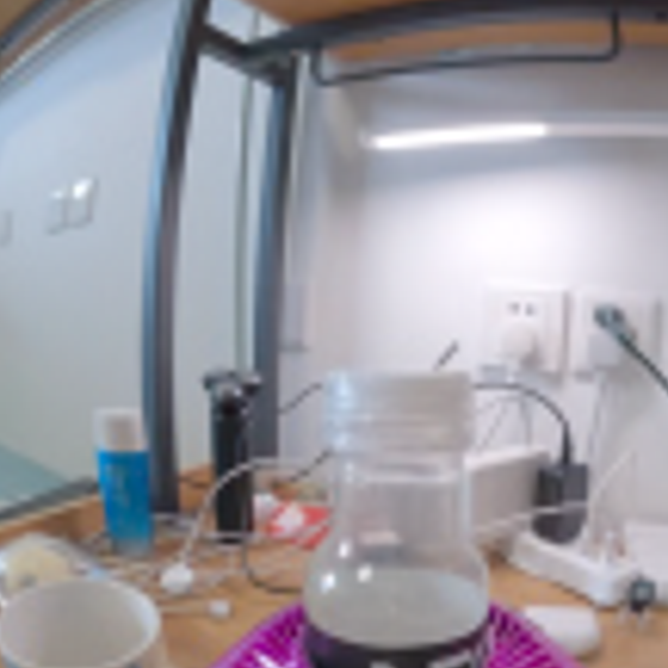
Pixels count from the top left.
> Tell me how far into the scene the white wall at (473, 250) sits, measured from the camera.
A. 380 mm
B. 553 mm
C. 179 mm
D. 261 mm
B. 553 mm
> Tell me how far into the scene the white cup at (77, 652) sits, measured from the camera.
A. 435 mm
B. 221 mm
B. 221 mm
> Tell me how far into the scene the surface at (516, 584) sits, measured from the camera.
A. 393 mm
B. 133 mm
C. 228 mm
A. 393 mm
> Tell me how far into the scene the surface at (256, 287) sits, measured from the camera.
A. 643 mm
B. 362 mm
A. 643 mm
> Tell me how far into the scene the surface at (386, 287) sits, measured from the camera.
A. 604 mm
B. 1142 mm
A. 604 mm
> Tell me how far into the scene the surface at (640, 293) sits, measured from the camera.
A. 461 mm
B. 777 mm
A. 461 mm
